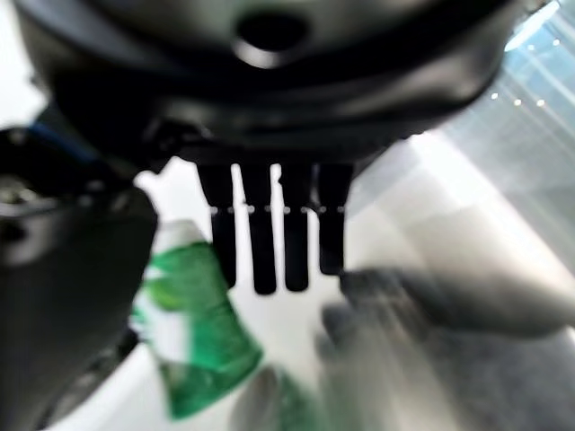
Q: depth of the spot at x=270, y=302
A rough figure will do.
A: Looking through the camera, the spot at x=270, y=302 is about 0.13 metres away.
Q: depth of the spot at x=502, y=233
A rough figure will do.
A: Looking through the camera, the spot at x=502, y=233 is about 0.07 metres away.
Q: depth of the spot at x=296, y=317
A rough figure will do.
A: Looking through the camera, the spot at x=296, y=317 is about 0.11 metres away.
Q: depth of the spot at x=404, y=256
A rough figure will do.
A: Looking through the camera, the spot at x=404, y=256 is about 0.08 metres away.
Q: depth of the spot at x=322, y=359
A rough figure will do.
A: Looking through the camera, the spot at x=322, y=359 is about 0.09 metres away.
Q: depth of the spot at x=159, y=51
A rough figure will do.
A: Looking through the camera, the spot at x=159, y=51 is about 0.05 metres away.
